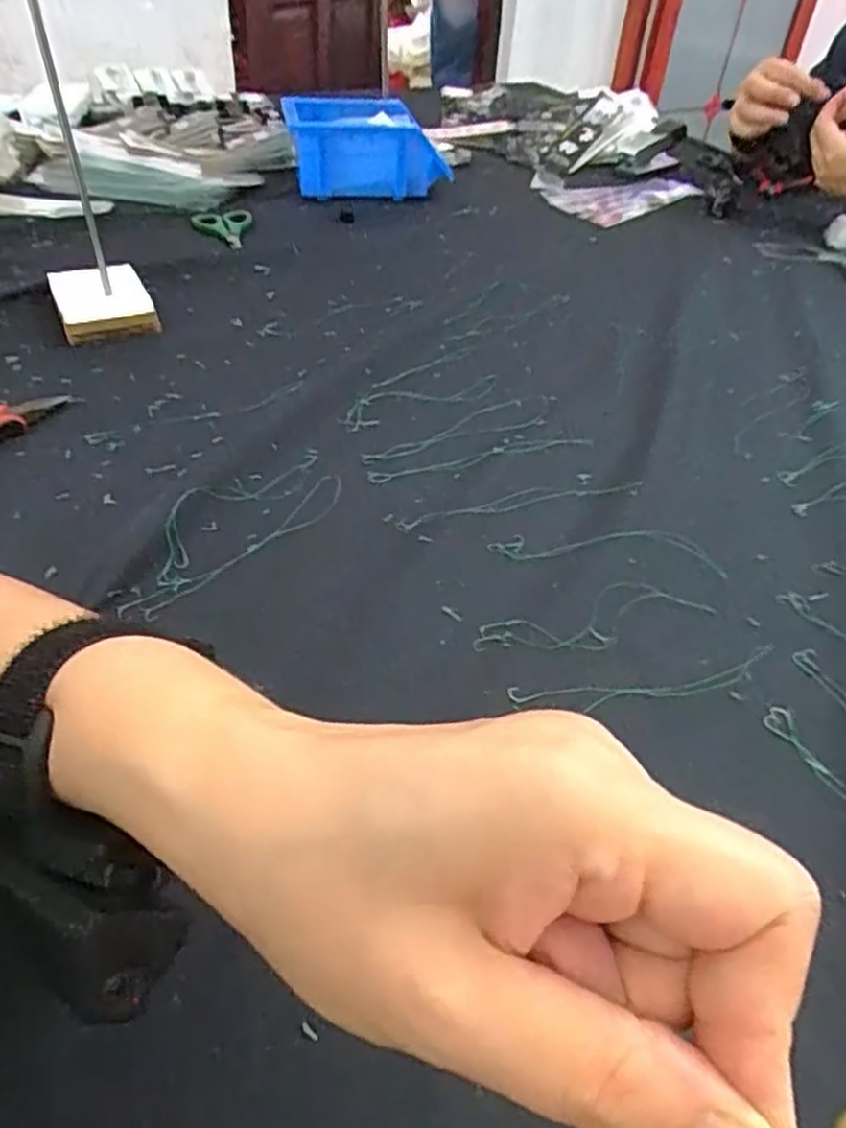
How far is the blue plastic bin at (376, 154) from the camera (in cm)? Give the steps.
Opposite edges: (296, 171), (452, 171)
Physical size across the line of sight ≈ 18.1 cm
Size in the image = 452 - 296 = 156 px
Focal length ≈ 740 px
Depth = focal length · physical size / size in the image = 740 · 18.1 / 156 = 85.9 cm
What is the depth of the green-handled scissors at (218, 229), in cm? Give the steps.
Opposite edges: (190, 221), (253, 221)
Physical size across the line of sight ≈ 6.4 cm
Size in the image = 253 - 190 = 63 px
Depth = focal length · physical size / size in the image = 740 · 6.4 / 63 = 75.2 cm
